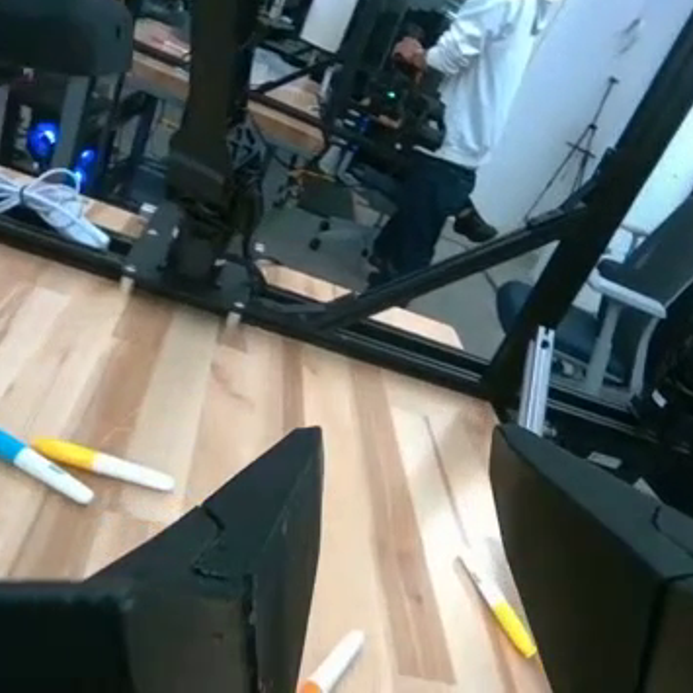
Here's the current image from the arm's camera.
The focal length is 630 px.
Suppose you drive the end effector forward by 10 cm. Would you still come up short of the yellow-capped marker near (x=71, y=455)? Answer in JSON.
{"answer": true}
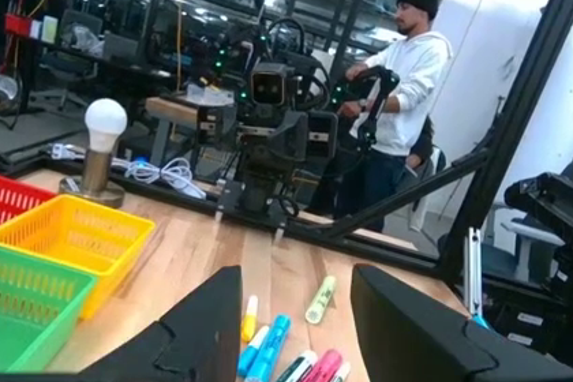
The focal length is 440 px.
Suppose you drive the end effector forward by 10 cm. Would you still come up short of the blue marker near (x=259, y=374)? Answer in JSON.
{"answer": true}
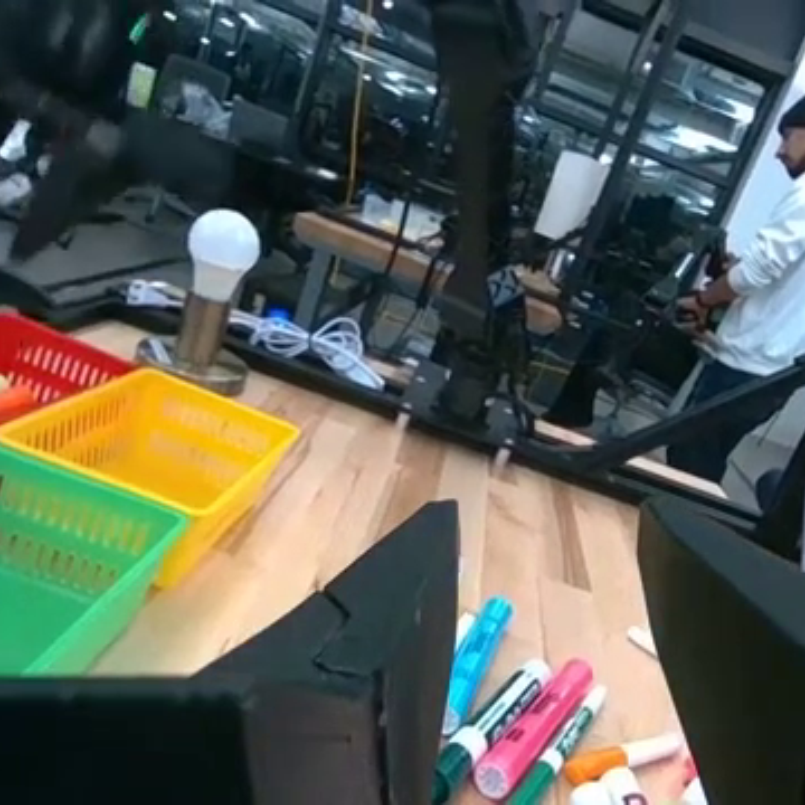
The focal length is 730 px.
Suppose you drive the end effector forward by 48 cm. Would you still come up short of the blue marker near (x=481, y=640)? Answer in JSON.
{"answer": false}
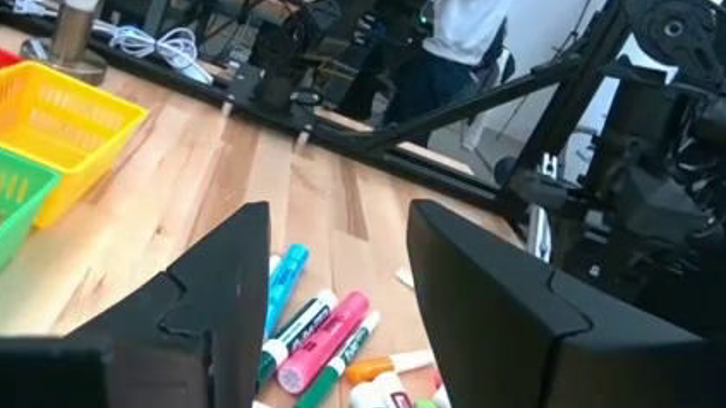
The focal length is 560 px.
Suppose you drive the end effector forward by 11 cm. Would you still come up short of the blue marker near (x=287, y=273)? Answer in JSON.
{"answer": true}
